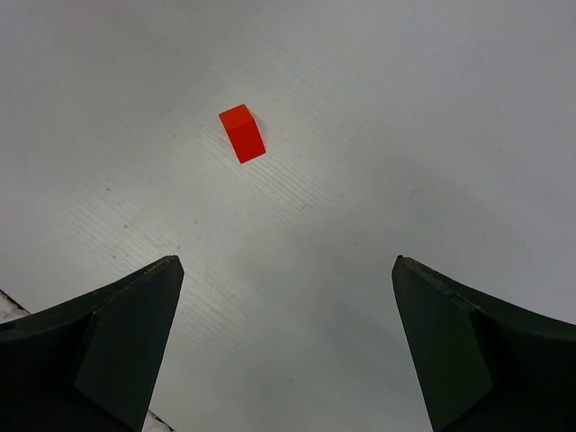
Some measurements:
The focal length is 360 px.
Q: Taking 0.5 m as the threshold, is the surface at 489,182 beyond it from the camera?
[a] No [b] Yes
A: [a] No
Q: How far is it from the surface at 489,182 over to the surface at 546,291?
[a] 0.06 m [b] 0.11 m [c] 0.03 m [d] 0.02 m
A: [b] 0.11 m
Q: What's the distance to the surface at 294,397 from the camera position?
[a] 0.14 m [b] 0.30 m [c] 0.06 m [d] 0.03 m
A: [b] 0.30 m
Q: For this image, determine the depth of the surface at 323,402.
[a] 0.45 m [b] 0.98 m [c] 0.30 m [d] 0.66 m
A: [c] 0.30 m
